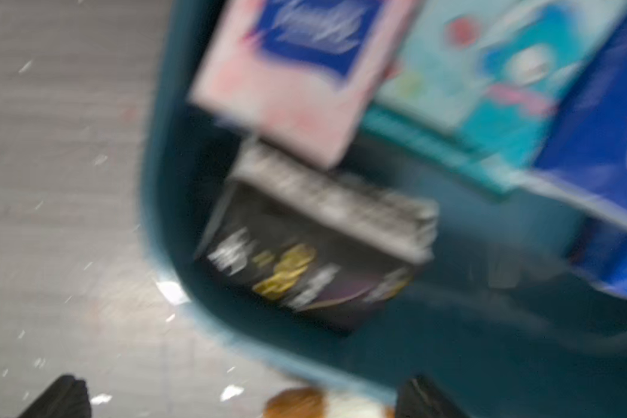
Please indicate whether the black pack at (306, 262) is to the left or right of the robot's gripper in the image.

right

Is the end effector's horizontal position to the left of the light teal cartoon pack at (504, 21)?

yes

Tell me: right or left, which direction moves the gripper away from the pink pack at (318, 8)?

left

With the black pack at (306, 262) as the fixed target, is the light teal cartoon pack at (504, 21) moved down or up in the image?

down

